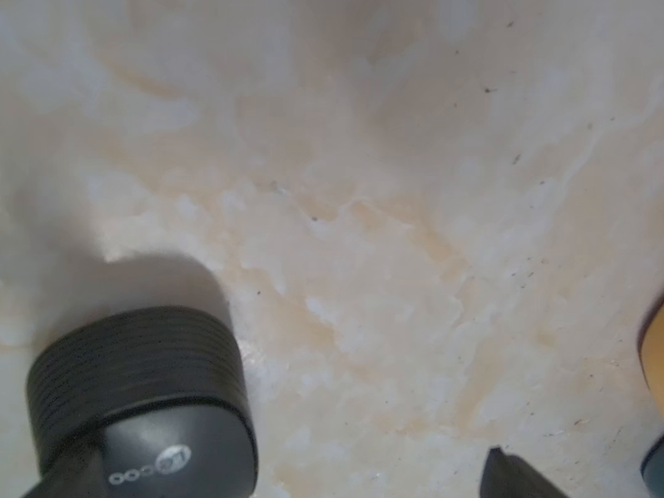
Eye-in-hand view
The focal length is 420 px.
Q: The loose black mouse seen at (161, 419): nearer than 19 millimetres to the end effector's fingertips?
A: no
